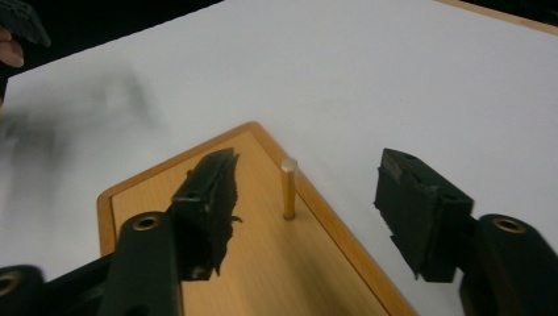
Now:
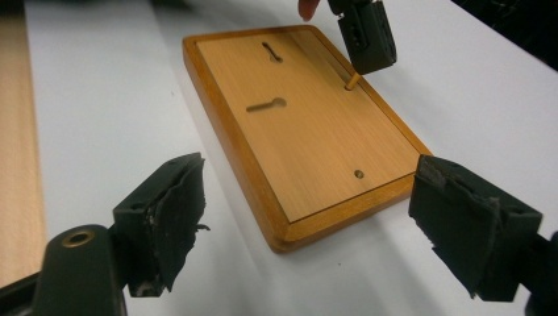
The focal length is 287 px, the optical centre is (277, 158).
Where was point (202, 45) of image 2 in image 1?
[118, 199]
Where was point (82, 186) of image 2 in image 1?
out of view
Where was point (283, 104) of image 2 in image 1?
hidden
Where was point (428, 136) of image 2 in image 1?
hidden
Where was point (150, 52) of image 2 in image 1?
[84, 209]
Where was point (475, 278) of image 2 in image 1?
on the gripper
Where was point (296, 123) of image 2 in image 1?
[209, 303]
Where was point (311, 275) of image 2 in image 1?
out of view
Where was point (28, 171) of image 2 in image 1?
out of view
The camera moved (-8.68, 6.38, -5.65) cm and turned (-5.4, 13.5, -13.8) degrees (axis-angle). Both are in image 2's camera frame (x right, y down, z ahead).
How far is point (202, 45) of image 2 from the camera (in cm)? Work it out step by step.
In image 1: (118, 199)
Lens distortion: small
Without the rotation = (118, 199) rotated by (5.4, -13.5, 13.8) degrees = (12, 122)
Disparity in x = 12 − 202 = -190 px
Pixels from centre = 12 − 277 = -265 px
Depth = (focal length × move right − pixels from centre × move ahead) ÷ disparity = (287 × (-8.68) − (-265) × (-5.65)) ÷ (-190) = (-2491.16 − 1497.25) ÷ (-190) = -3988.41 ÷ (-190) = 21.0 cm
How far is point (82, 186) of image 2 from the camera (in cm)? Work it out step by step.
In image 1: out of view, so can't triangulate
Depth by eye ≈ 15.2 cm
